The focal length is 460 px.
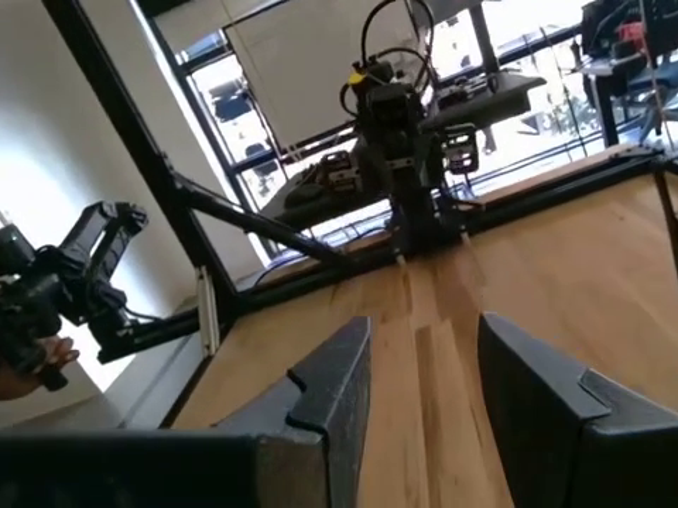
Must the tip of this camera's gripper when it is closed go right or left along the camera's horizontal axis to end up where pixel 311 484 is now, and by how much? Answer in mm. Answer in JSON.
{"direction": "left", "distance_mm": 24}

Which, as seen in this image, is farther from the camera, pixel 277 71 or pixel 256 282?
pixel 277 71

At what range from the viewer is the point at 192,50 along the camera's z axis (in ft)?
11.64

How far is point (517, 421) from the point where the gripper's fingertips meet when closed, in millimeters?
34

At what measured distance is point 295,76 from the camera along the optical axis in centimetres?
318.5

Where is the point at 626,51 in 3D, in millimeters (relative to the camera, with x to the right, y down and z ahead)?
(1359, -960, 2029)

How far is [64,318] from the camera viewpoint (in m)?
0.84

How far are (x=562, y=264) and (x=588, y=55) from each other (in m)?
2.60

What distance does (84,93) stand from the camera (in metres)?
3.03

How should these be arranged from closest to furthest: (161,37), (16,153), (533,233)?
1. (533,233)
2. (16,153)
3. (161,37)

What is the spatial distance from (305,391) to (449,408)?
367mm

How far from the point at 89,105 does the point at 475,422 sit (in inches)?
132.64

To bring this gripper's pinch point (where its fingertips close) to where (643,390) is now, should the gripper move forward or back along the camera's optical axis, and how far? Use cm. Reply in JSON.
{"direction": "forward", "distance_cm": 21.8}

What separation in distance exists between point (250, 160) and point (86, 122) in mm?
1152

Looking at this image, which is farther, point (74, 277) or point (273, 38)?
point (273, 38)

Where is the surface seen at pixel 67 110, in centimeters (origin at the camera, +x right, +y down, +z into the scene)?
(-161.0, -85.5, 287.4)

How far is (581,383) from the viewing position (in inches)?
2.61

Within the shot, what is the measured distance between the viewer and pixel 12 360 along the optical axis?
678mm

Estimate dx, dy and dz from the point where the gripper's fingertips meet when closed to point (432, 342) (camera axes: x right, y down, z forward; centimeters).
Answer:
(8.5, 8.0, 39.4)

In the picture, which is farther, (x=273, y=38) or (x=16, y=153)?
(x=273, y=38)

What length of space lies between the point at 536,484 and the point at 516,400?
0.01 m

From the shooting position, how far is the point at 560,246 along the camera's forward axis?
1.882 ft

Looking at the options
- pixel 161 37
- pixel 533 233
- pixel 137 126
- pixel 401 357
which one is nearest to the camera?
pixel 401 357

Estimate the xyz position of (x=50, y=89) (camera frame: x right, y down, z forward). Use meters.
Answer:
(-1.653, -0.948, 2.783)

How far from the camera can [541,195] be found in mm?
701

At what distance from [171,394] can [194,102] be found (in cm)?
345.4

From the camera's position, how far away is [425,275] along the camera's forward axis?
657mm
